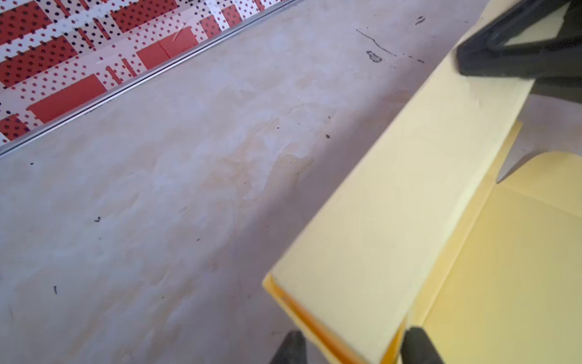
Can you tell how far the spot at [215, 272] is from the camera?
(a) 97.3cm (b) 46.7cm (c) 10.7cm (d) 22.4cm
d
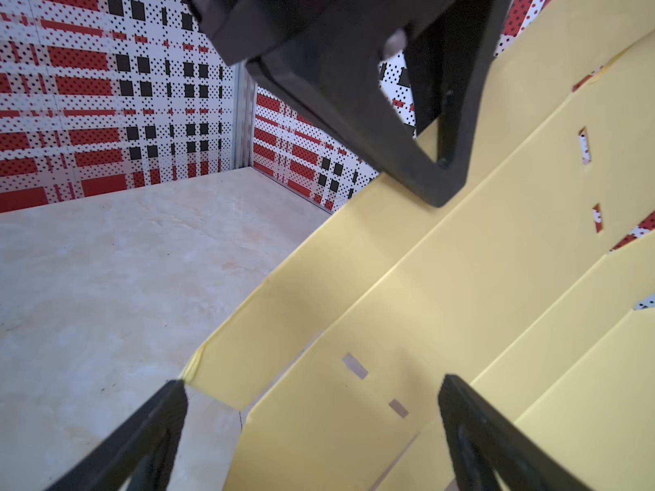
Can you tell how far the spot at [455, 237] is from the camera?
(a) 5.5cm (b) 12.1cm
b
